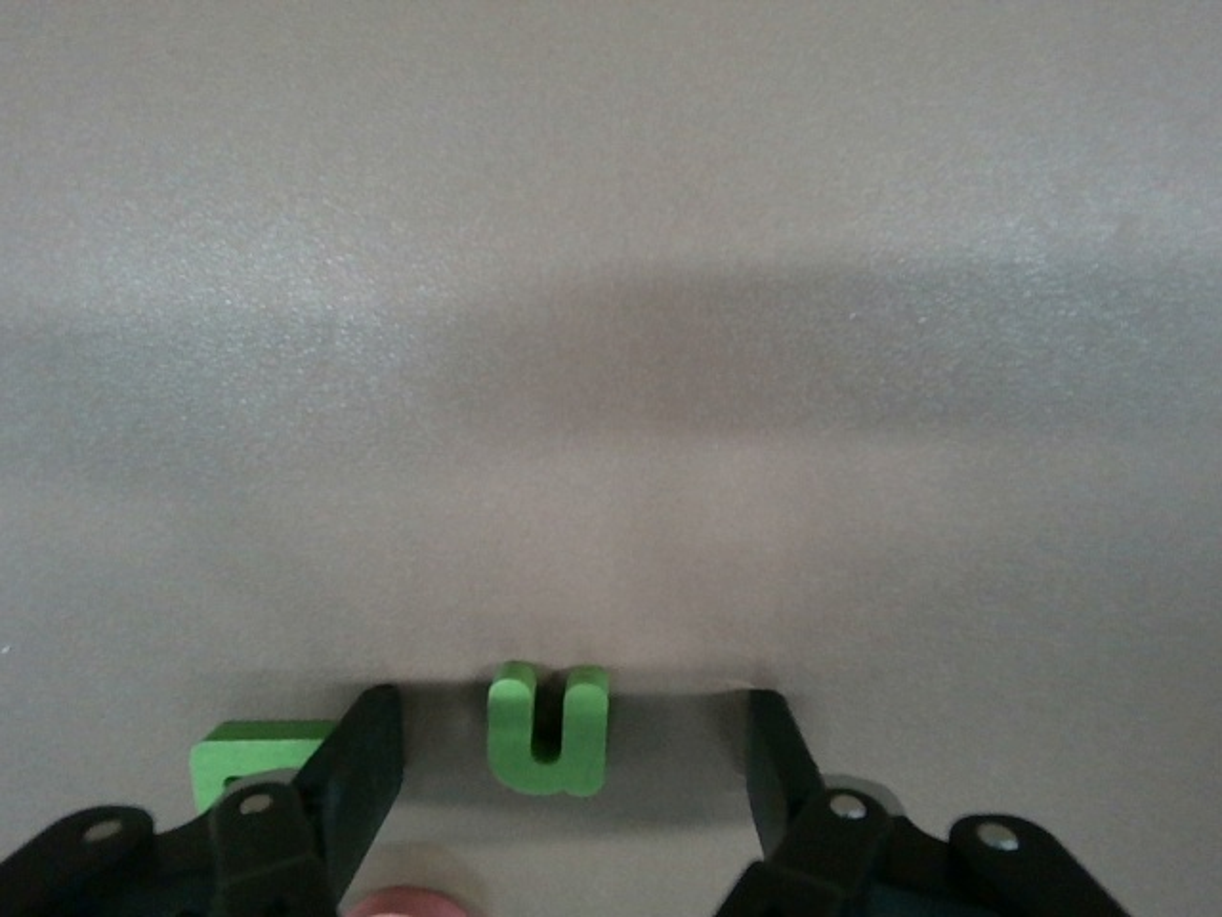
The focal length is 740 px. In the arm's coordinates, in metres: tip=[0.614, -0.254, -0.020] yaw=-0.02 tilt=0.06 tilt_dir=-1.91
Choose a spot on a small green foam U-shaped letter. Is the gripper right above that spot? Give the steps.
Small green foam U-shaped letter: at (548, 774)
Spot straight below the gripper: (570, 746)
Offset right in the picture ≈ -0.003 m
Offset up in the picture ≈ 0.005 m (measured in the arm's xy plane; from this camera angle, the point appears below the landing spot)
Picture right, in the arm's axes = (cos(yaw), sin(yaw)) = (cos(-0.02), sin(-0.02)) = (1.000, -0.020)
Picture up, in the arm's axes = (-sin(yaw), cos(yaw)) = (0.020, 1.000)
Move = offset right · picture right + offset up · picture up = -0.003 · (1.000, -0.020) + 0.005 · (0.020, 1.000) = (-0.003, 0.005) m
New position = tip + move = (0.614, -0.254) + (-0.003, 0.005) = (0.611, -0.249) m
Length of the move = √((-0.003)² + 0.005²) = 0.006 m
Lined up (within 0.02 m)? 0.006 < 0.02, so yes
